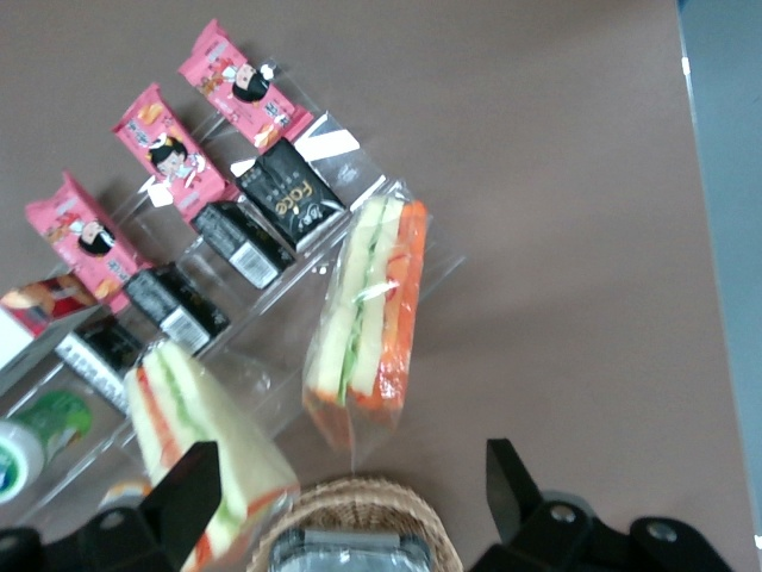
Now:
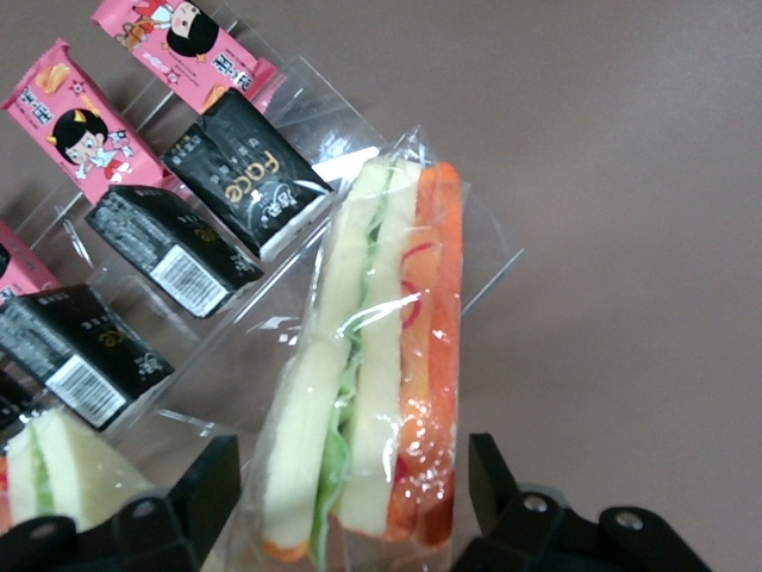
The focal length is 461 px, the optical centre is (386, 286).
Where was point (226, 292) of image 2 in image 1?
[276, 273]
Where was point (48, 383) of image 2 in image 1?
[161, 325]
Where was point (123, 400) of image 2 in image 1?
[207, 339]
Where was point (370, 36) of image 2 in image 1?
[376, 82]
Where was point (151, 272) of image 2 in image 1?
[230, 259]
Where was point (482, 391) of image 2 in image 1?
[445, 350]
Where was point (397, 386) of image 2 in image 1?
[381, 330]
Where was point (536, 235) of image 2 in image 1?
[491, 237]
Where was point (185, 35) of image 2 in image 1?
[245, 87]
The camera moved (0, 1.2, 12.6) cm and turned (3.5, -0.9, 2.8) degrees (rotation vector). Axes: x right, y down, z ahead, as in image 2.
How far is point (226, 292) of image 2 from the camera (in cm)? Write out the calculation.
Match in image 1: (276, 273)
Lens distortion: small
Corrected for the turn = (276, 273) rotated by (-3.5, 0.9, -2.8) degrees = (284, 306)
Shift in x = 284 - 226 = 58 px
Pixels from centre = 284 - 386 = -102 px
Depth = (focal length × move right - pixels from centre × move ahead) / shift = (461 × 0 - (-102) × 12.6) / 58 = (0 - (-1285.2)) / 58 = 1285.2 / 58 = 22.2 cm
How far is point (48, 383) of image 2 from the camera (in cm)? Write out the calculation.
Match in image 1: (161, 325)
Lens distortion: small
Corrected for the turn = (161, 325) rotated by (-3.5, 0.9, -2.8) degrees = (171, 364)
Shift in x = 171 - 48 = 123 px
Pixels from centre = 171 - 386 = -215 px
Depth = (focal length × move right - pixels from centre × move ahead) / shift = (461 × 0 - (-215) × 12.6) / 123 = (0 - (-2709)) / 123 = 2709 / 123 = 22.0 cm
